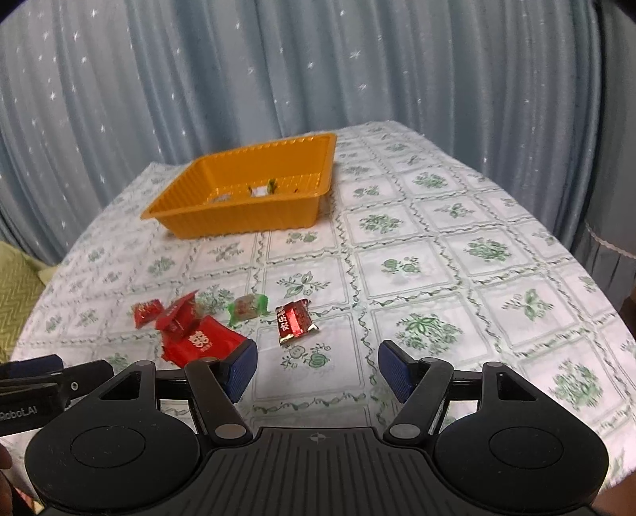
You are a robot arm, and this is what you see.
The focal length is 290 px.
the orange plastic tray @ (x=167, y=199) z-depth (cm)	41.6
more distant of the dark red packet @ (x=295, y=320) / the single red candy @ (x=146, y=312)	single red candy
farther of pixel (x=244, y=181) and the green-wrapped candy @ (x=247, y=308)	pixel (x=244, y=181)
